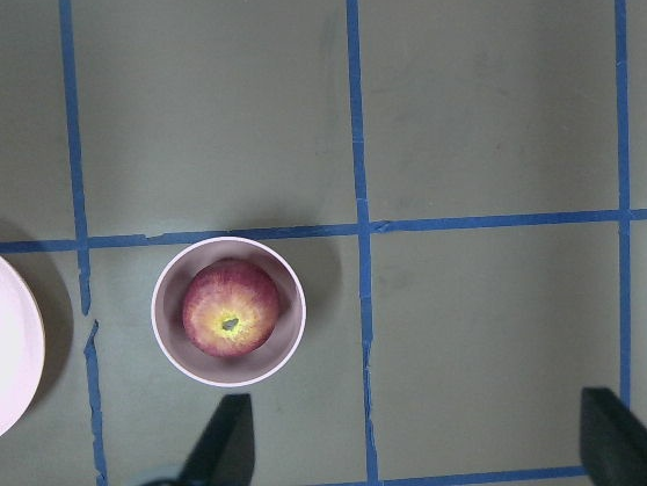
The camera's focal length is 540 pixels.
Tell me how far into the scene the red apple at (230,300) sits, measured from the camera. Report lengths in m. 0.413
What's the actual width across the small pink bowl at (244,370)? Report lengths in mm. 121
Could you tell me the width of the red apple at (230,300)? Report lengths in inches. 2.9
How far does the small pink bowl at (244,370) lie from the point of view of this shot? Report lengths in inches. 17.3
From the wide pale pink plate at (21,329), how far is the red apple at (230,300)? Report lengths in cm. 20.4
